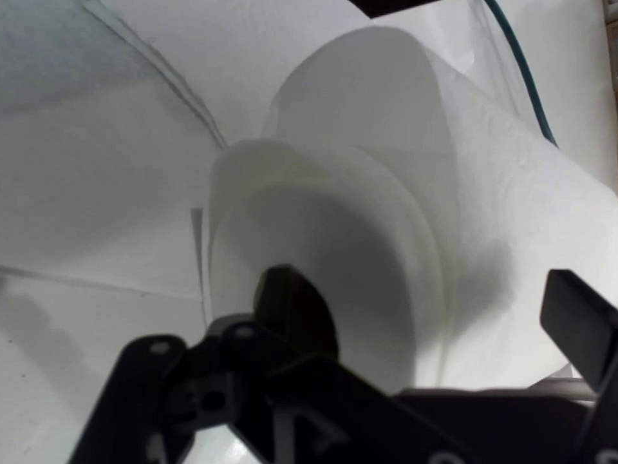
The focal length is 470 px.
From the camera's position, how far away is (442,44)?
0.411 metres

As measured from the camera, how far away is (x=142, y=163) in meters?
0.198

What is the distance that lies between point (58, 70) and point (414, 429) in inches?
7.08

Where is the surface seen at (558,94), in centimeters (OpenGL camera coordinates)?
(33.8, 18.7, -63.0)

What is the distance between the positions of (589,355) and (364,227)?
72 millimetres

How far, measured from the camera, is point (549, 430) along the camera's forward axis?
0.084 m

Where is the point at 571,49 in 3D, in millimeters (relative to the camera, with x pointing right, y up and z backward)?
(408, 282, -720)

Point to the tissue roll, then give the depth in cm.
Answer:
(541, 226), 19.1 cm

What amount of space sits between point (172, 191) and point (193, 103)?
0.045m

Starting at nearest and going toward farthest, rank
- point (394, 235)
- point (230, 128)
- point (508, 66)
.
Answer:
1. point (394, 235)
2. point (230, 128)
3. point (508, 66)

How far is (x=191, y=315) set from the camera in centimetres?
20.1

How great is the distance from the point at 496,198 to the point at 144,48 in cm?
16.0

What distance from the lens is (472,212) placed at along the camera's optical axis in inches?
5.84

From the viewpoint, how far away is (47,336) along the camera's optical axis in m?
0.163

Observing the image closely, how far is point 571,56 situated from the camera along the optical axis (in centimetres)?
71.2

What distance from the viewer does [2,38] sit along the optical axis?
17.1 centimetres

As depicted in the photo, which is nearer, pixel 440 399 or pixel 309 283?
pixel 440 399

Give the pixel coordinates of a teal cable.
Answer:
(523, 71)
